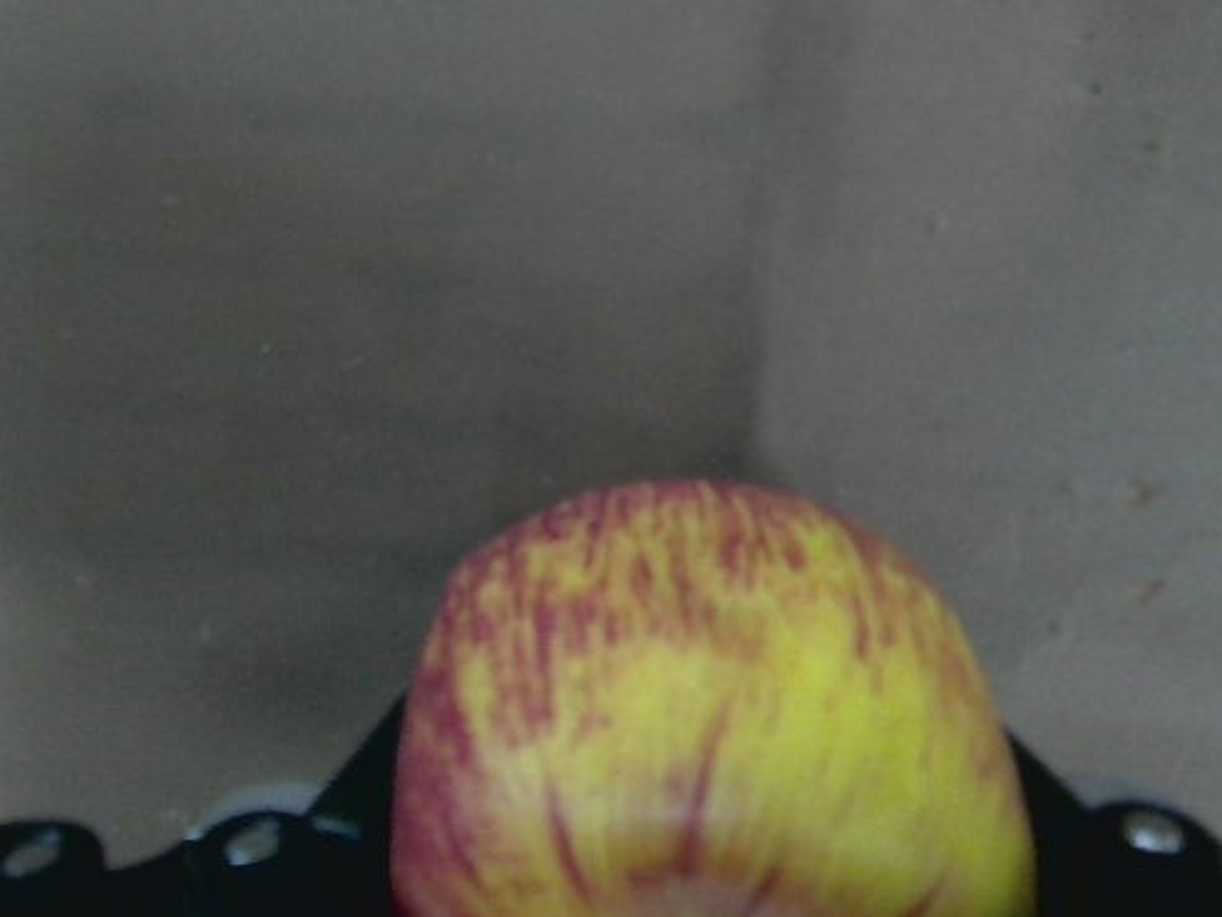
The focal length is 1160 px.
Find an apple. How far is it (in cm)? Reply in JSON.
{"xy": [701, 711], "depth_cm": 10.2}
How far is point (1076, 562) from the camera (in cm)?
15.8
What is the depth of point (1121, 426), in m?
0.15
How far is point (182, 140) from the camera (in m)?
0.14
